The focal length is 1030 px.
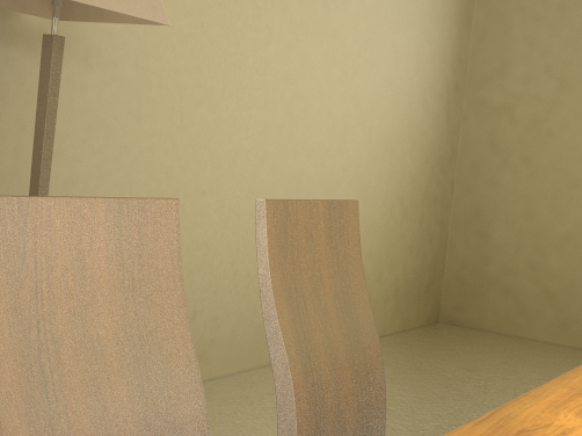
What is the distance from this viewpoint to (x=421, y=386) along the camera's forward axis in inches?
198

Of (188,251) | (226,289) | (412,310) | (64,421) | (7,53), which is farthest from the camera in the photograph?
(412,310)

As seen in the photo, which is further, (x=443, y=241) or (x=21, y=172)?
(x=443, y=241)

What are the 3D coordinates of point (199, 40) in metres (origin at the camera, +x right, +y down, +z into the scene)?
(-0.38, -0.75, 4.32)

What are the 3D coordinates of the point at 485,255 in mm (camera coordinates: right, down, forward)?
(1308, 253, 6888)

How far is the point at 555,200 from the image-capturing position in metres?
6.64

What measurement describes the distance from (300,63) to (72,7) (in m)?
1.79

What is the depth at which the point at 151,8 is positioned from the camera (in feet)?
10.4

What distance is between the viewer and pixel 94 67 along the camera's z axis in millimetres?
3789

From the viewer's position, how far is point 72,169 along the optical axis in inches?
148

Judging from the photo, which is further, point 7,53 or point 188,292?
point 188,292

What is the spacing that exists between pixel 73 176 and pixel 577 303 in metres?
3.91

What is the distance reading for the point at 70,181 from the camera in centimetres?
376

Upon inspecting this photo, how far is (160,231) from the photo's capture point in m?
1.36

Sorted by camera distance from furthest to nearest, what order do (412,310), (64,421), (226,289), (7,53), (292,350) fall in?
(412,310) > (226,289) > (7,53) > (292,350) > (64,421)

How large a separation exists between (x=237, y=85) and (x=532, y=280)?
298 cm

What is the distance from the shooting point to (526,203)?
6740 mm

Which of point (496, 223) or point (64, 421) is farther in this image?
point (496, 223)

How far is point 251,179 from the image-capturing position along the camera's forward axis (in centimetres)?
479

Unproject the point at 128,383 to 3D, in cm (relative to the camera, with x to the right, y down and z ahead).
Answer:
(-20, 20, 126)

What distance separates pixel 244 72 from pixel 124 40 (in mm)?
831

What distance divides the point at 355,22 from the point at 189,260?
1776mm

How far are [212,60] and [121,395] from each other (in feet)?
10.8
